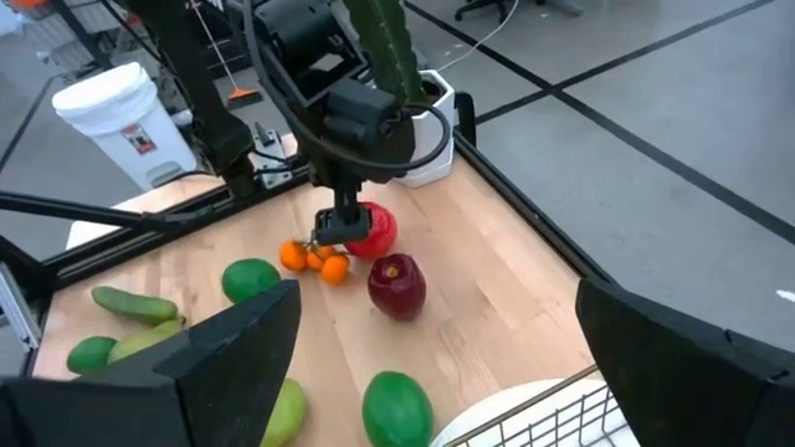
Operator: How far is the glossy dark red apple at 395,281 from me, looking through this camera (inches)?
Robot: 17.9 in from the camera.
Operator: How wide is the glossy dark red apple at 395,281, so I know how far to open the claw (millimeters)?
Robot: 66 mm, roughly.
